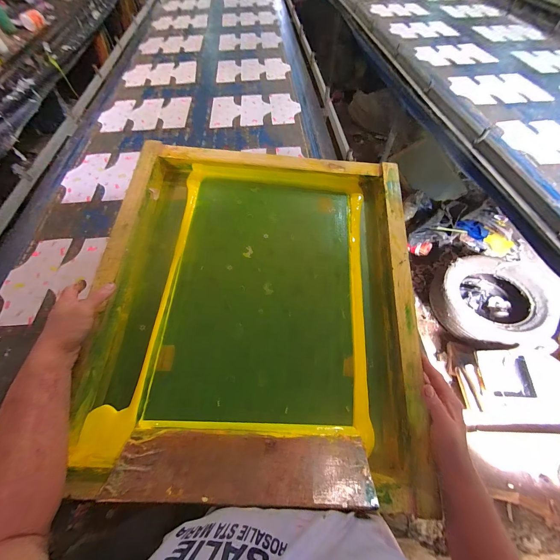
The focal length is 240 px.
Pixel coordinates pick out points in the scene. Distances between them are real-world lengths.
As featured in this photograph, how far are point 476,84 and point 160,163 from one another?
1728 mm

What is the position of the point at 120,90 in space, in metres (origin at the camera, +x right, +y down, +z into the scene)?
(-0.974, -1.153, 1.465)

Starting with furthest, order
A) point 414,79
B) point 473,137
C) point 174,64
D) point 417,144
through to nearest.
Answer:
point 417,144
point 174,64
point 414,79
point 473,137

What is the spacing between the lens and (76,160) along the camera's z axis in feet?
3.572

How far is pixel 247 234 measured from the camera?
57.6cm

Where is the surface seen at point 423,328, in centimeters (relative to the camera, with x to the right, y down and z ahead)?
(98.0, 32.8, 163.7)

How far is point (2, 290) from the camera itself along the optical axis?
2.438 ft

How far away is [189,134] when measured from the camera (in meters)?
1.169

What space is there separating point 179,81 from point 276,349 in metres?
1.848

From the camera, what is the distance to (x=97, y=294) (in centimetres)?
40.7

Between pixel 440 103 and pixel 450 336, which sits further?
pixel 450 336

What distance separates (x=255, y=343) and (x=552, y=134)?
1.602 m

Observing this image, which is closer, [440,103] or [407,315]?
[407,315]

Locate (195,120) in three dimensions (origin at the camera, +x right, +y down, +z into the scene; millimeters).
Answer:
(-437, -821, 1236)

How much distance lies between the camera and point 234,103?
1.310 meters

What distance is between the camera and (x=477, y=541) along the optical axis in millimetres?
320

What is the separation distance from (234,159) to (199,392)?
21.50 inches

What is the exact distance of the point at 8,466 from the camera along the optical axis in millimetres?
289

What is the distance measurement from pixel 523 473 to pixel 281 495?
5.517 feet

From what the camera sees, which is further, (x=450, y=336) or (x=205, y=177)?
(x=450, y=336)

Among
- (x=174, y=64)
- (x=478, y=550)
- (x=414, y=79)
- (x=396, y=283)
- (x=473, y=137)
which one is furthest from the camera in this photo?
(x=174, y=64)

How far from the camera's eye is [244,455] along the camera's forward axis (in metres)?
0.380

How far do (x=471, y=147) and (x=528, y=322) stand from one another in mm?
1122
